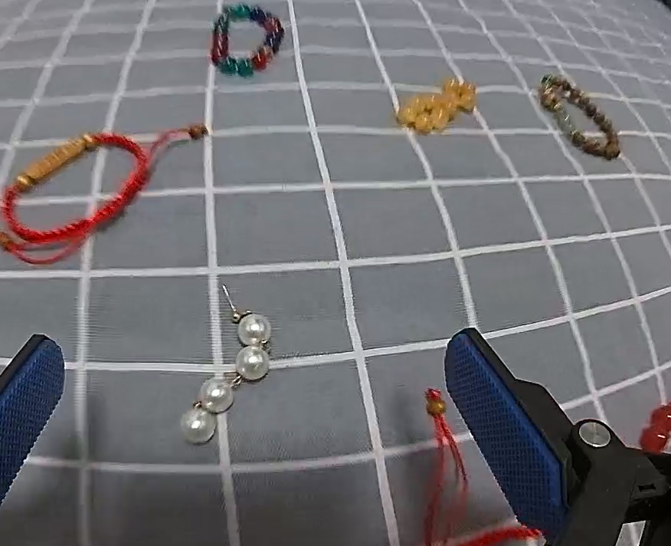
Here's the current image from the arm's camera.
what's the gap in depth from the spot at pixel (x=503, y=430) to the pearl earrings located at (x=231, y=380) 7 cm
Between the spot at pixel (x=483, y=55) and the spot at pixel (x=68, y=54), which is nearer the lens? the spot at pixel (x=68, y=54)
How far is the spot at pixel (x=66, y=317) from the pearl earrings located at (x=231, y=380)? 7 cm
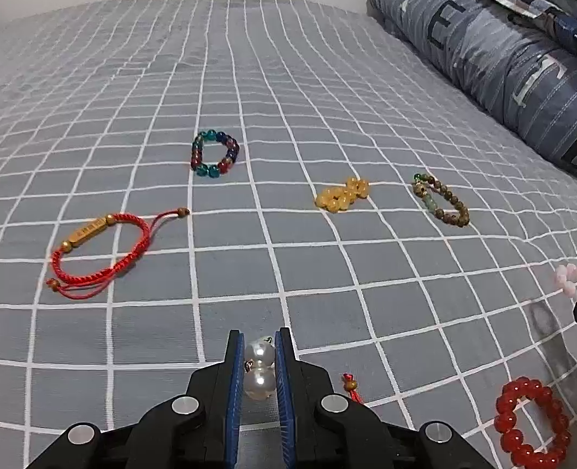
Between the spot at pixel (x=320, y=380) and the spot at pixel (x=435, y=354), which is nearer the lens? the spot at pixel (x=320, y=380)
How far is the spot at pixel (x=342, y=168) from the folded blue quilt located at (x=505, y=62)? 58 cm
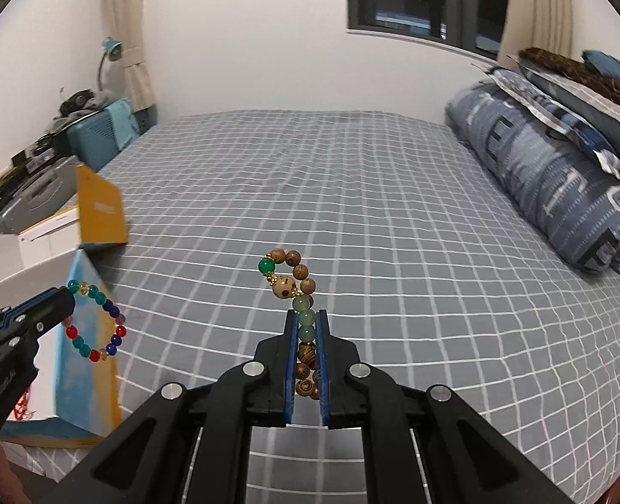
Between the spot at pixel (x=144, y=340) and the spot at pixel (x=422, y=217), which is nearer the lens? the spot at pixel (x=144, y=340)
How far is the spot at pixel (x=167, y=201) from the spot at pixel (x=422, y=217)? 61 cm
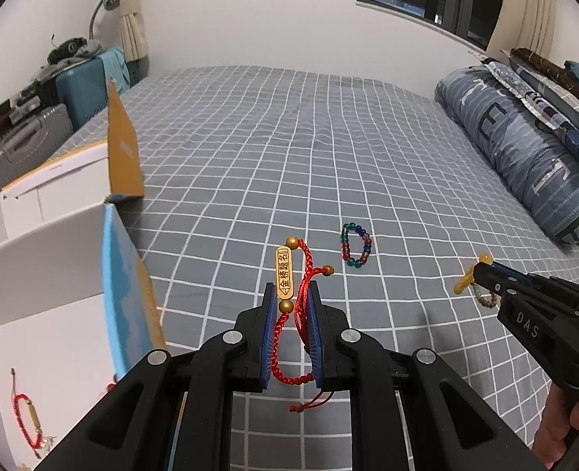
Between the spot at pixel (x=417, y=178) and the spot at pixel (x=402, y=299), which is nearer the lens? the spot at pixel (x=402, y=299)
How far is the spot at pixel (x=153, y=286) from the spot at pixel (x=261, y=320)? 22 cm
